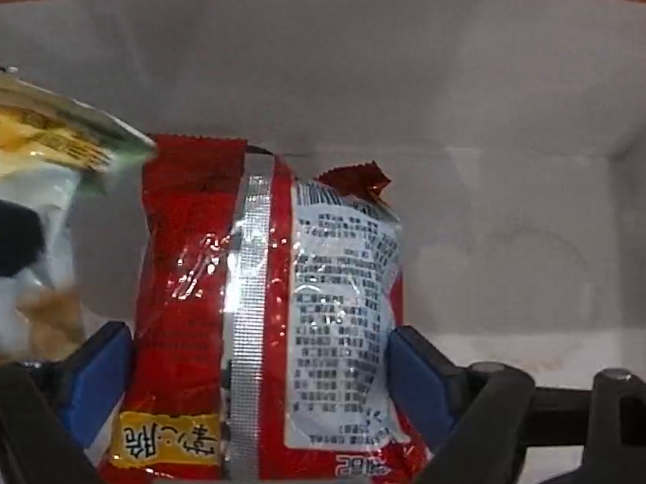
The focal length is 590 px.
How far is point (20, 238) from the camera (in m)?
0.129
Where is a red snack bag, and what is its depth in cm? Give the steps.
Location: (268, 307)
Edges: (136, 321), (399, 317)
Size in pixels = sqrt((399 - 136)**2 + (321 - 317)**2) = 263 px
Actual size ~ 6.6 cm
Depth = focal length * actual size / size in pixels = 590 * 6.6 / 263 = 14.8 cm
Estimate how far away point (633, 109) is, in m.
0.177
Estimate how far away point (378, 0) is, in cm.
14.7
